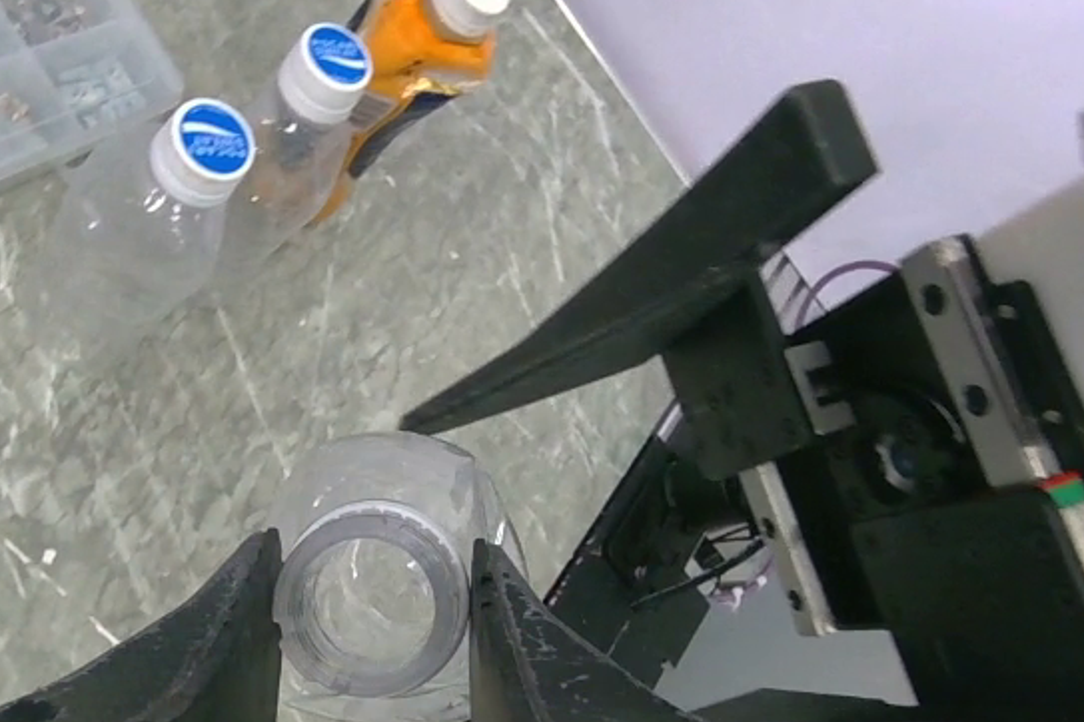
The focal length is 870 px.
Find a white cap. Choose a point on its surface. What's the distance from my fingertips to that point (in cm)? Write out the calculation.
Where the fingertips would meet: at (385, 559), depth ≈ 14.9 cm
White cap: at (202, 142), depth ≈ 28.8 cm
Forward = object depth − fingertip depth = 28.8 − 14.9 = 13.9 cm
Right of the fingertips ≈ -6.7 cm
Down from the fingertips ≈ -12.3 cm
Straight-line distance = √(forward² + right² + down²) = √(13.9² + (-6.7)² + (-12.3)²) = 19.7 cm
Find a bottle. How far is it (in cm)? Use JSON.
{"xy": [296, 114], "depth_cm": 33.8}
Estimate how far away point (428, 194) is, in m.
0.61
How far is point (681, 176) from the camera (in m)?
0.77
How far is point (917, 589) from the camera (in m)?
0.17
